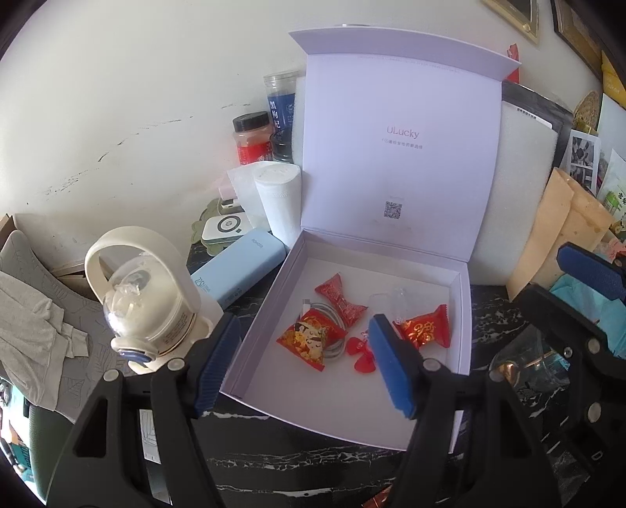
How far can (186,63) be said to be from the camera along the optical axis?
271mm

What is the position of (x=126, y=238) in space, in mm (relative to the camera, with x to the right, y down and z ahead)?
(-115, -8, 124)

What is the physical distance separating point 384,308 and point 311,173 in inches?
7.34

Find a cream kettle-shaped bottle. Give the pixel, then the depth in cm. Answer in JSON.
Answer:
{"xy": [148, 308], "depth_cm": 14.0}

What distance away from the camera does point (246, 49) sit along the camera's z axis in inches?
10.79

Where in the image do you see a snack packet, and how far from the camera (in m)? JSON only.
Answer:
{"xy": [308, 340], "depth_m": 0.227}

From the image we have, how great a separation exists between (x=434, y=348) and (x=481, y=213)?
166mm

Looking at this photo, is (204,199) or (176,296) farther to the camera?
(204,199)

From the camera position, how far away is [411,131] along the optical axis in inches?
8.29

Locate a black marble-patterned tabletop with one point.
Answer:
[297,460]

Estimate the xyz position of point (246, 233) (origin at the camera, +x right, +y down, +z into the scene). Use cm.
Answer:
(-9.0, -2.7, 36.1)

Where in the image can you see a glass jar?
(536,363)

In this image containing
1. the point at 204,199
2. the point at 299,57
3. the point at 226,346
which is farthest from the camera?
the point at 204,199

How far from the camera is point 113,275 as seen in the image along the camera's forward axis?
143 mm

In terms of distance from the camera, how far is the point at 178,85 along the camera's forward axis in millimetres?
297

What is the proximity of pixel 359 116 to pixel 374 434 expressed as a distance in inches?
13.22

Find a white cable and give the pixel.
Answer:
[337, 314]

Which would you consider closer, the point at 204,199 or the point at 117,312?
the point at 117,312

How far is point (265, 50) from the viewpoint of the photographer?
0.920 feet

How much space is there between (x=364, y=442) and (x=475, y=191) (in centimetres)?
29.1

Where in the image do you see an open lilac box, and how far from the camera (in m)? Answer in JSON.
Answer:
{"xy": [250, 351], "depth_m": 0.228}

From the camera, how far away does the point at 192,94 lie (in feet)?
1.037

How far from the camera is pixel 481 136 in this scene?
181 millimetres
